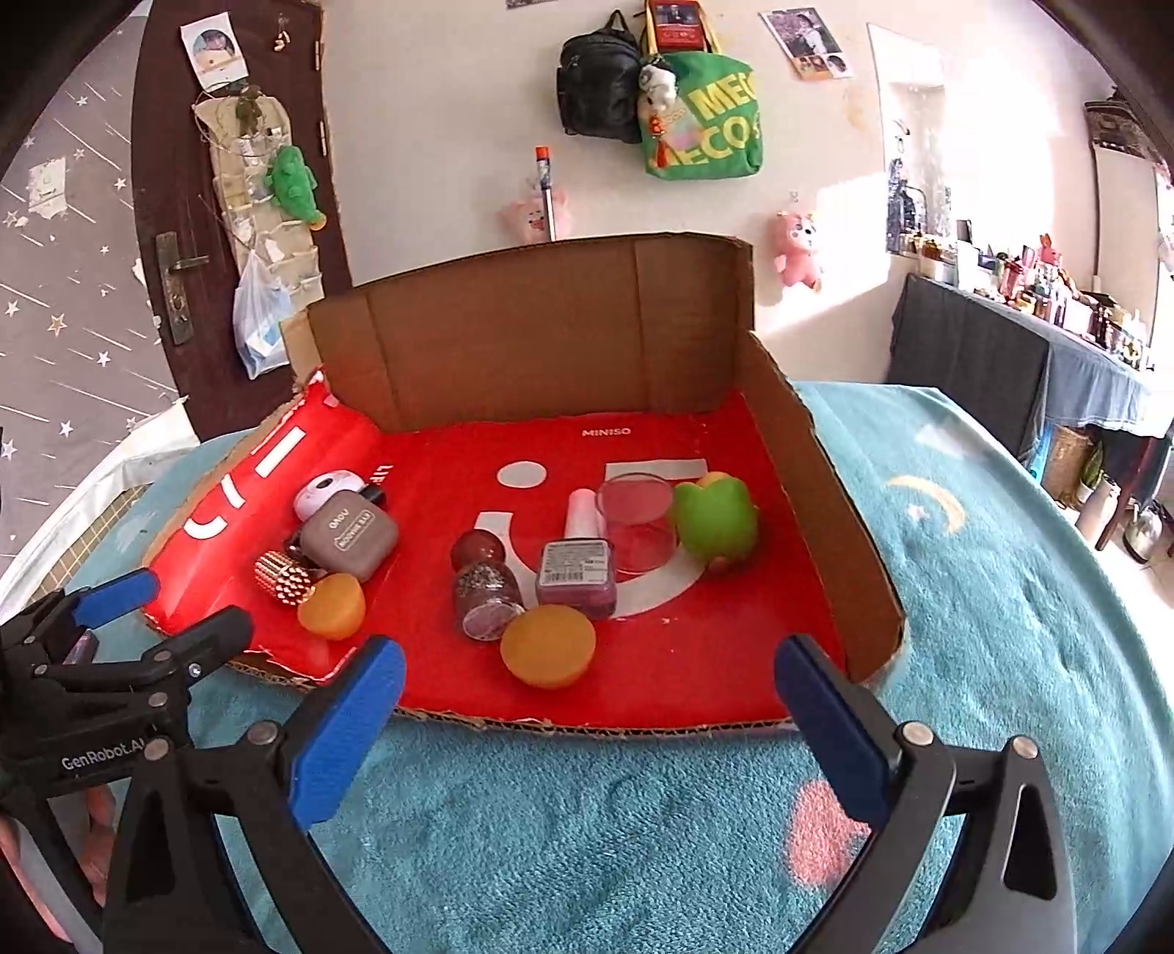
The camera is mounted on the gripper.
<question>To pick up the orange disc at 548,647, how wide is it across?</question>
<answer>Approximately 3.8 cm.</answer>
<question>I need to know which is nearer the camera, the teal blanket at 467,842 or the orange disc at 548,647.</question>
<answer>The teal blanket.</answer>
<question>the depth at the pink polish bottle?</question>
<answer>Approximately 19.2 cm.</answer>
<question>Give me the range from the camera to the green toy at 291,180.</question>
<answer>Approximately 72.1 cm.</answer>
